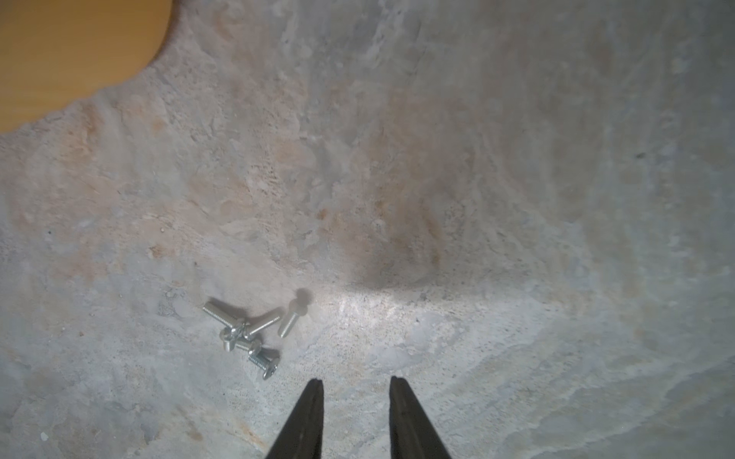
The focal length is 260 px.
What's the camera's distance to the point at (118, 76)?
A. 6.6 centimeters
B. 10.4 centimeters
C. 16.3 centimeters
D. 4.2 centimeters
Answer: B.
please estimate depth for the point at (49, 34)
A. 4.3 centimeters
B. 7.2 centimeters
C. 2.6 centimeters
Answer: B.
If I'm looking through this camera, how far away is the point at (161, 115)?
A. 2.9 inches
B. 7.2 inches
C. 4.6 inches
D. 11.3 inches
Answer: C.
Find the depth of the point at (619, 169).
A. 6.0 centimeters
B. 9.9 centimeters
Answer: B.
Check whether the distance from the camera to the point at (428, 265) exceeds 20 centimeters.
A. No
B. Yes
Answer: A.
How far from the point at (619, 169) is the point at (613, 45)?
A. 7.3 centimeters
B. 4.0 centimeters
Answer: B.
